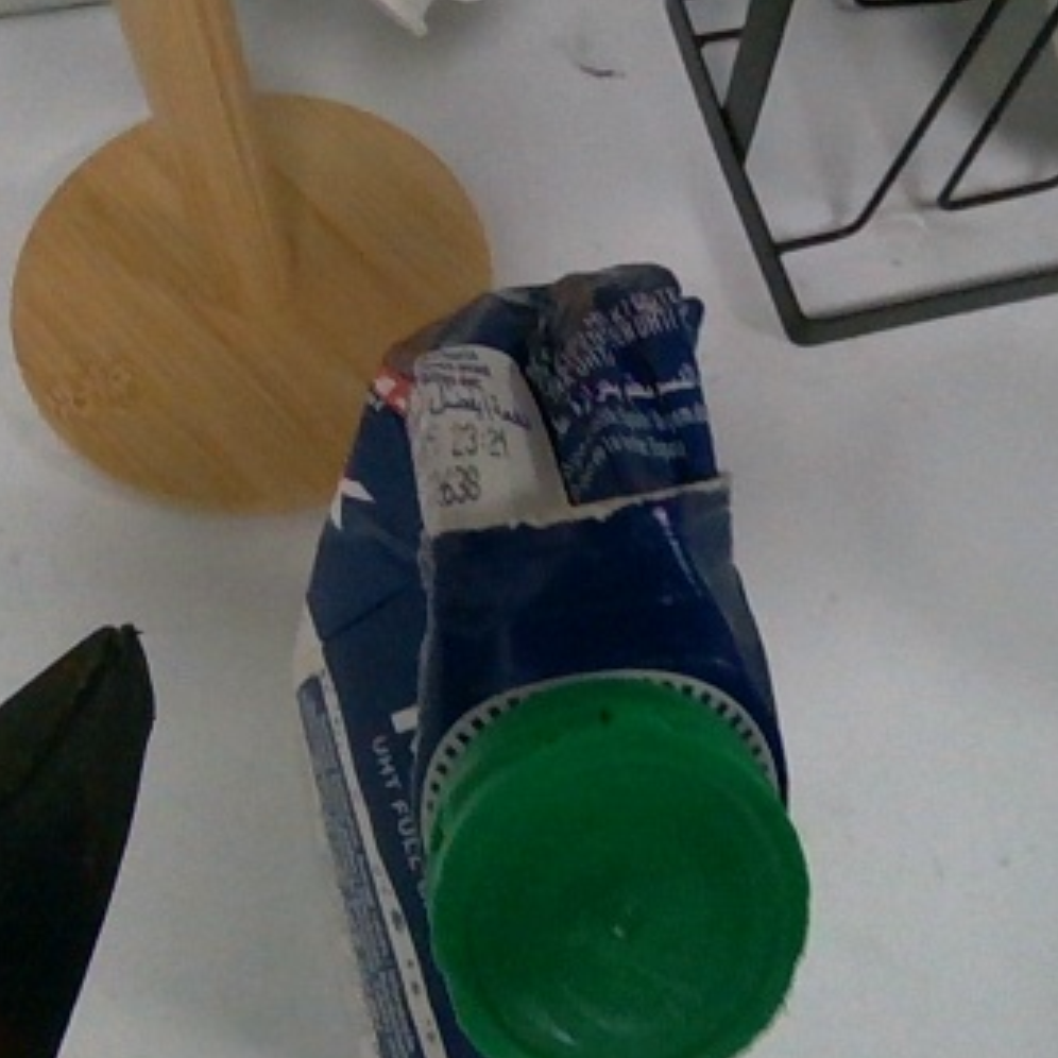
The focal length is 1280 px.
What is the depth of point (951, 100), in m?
0.388
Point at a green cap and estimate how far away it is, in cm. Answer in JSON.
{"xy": [616, 865], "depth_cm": 9.9}
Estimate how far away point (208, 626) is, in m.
0.311
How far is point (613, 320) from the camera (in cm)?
12.7
